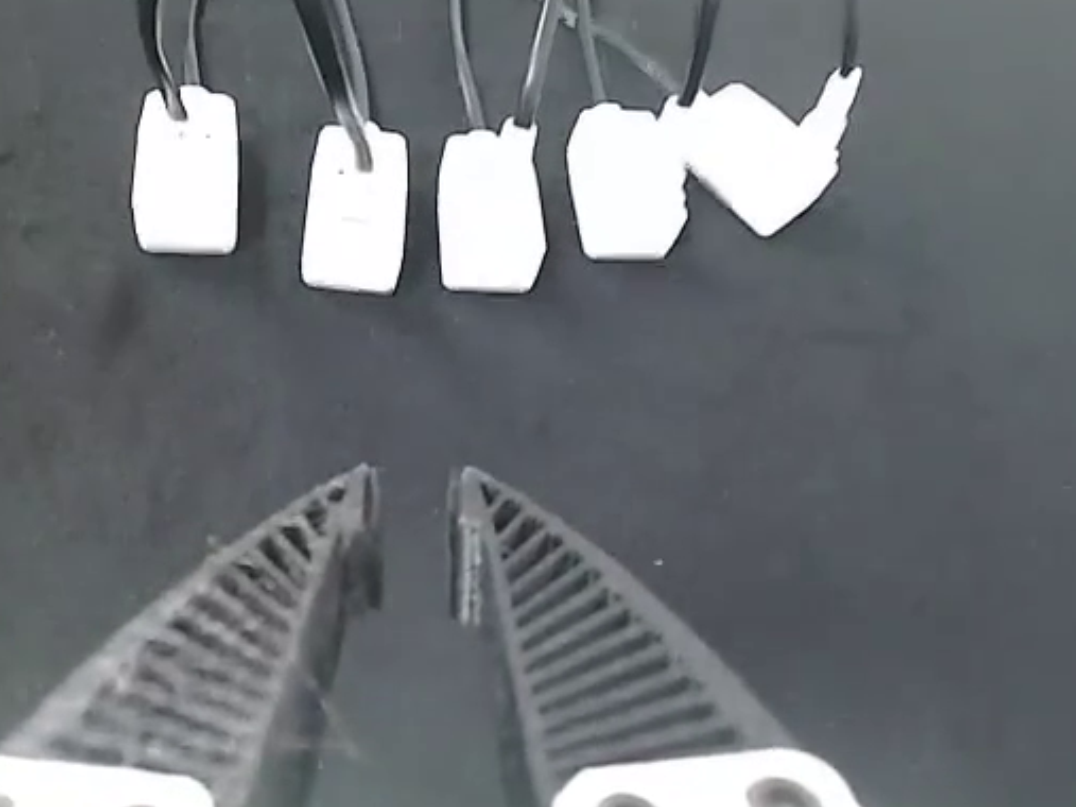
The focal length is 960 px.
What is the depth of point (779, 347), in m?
0.297
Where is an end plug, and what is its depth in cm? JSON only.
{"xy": [758, 153], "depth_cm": 31.7}
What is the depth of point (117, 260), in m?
0.281
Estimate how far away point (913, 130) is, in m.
0.344
